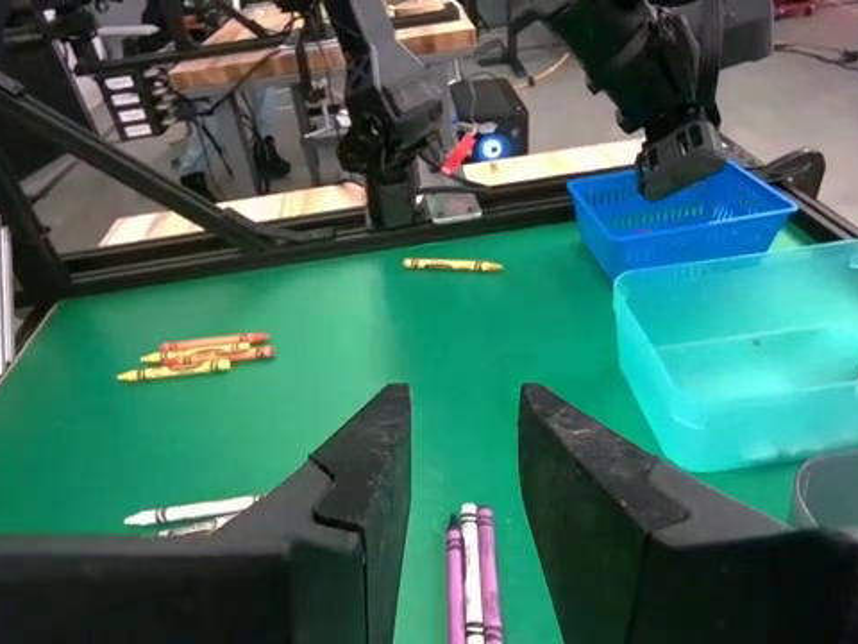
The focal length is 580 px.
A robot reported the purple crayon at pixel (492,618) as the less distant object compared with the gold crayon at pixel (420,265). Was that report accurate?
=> Yes.
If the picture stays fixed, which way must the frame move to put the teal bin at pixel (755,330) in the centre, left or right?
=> Right.
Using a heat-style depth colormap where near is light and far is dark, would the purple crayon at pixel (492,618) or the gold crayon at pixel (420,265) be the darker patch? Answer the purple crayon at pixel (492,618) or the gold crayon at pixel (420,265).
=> The gold crayon.
